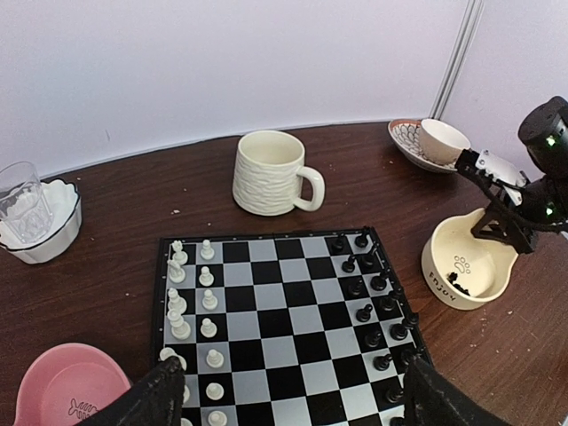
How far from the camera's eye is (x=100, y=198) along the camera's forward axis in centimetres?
40.0

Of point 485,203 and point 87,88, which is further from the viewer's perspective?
point 485,203

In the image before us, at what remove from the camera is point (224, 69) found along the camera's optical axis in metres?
0.489

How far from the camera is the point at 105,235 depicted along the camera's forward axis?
0.352m

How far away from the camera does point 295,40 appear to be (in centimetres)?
50.4

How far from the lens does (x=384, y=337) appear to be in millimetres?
289

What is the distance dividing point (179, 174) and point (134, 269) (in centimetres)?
19.1

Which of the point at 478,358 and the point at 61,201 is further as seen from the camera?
the point at 61,201

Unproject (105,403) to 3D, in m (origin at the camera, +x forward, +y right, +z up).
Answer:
(0.205, -0.174, -0.169)

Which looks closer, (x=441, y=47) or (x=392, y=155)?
(x=392, y=155)

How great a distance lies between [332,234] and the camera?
38.6cm

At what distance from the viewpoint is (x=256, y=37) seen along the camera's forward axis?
0.471m

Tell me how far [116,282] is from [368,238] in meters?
0.325

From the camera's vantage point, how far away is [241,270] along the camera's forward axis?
0.329 m

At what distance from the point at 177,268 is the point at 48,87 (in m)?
0.398

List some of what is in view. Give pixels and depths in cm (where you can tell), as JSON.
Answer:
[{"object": "glass", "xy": [18, 200]}, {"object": "board", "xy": [284, 330], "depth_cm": 28.4}, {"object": "pink bowl", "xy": [67, 390], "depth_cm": 20.1}]

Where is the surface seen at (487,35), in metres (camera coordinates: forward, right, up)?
(0.587, 0.537, 0.512)

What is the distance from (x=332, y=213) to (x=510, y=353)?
32.9cm
